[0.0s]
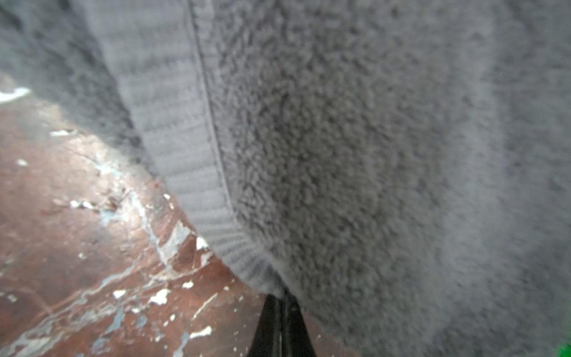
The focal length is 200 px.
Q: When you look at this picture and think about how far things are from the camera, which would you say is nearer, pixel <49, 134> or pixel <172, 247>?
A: pixel <49, 134>
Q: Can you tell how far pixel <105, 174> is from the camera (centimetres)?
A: 7.1 centimetres
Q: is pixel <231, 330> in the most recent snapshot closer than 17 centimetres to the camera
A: yes
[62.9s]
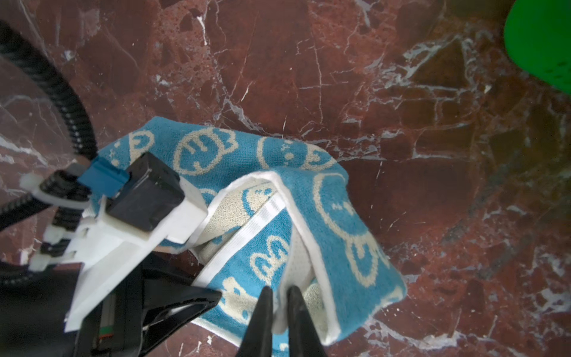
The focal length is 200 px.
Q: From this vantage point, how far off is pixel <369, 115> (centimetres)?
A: 18.2 centimetres
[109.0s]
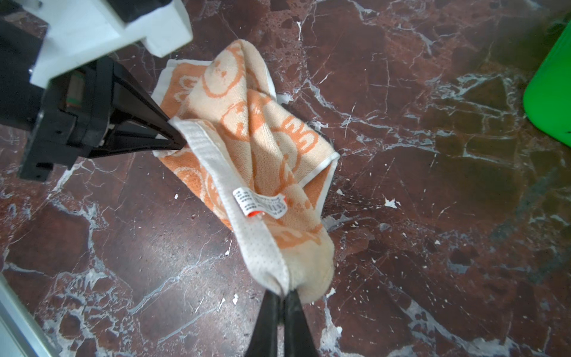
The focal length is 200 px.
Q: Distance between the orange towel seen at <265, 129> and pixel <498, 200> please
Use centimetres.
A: 23.1 centimetres
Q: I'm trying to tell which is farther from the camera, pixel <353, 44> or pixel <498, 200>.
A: pixel <353, 44>
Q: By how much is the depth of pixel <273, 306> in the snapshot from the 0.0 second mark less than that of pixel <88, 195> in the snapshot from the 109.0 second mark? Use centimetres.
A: 15.2 centimetres
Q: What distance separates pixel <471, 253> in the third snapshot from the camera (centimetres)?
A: 18.6 centimetres
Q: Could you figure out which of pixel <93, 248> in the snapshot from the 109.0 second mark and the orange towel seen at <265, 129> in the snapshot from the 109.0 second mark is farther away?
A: pixel <93, 248> in the snapshot from the 109.0 second mark
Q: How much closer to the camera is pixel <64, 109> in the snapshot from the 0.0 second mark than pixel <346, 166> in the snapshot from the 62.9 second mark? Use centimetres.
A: 12.4 centimetres
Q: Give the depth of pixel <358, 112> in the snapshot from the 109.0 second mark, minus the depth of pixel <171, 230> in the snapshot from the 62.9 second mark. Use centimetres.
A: 10.8 centimetres
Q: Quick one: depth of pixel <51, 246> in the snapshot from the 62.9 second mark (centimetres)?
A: 9.9 centimetres
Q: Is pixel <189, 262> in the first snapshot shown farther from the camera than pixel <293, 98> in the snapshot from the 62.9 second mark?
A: no
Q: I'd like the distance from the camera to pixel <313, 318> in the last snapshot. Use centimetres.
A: 18.5 centimetres
